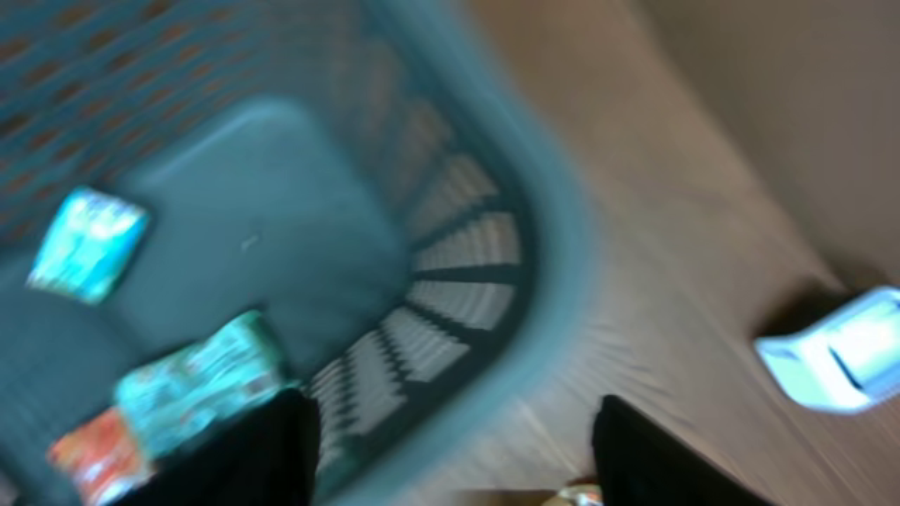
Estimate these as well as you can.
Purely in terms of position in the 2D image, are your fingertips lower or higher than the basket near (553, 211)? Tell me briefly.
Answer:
In the 2D image, the fingertips appear lower than the basket near (553, 211).
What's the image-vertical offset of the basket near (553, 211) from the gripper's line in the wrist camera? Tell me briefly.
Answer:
Jog 0.9 cm up.
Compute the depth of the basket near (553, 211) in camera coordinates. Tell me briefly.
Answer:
Maybe 17.7 cm.
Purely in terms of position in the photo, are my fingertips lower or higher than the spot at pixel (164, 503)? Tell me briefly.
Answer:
In the photo, the fingertips appear higher than the spot at pixel (164, 503).
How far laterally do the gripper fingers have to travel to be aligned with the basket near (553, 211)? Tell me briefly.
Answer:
Roughly 4.0 cm right.
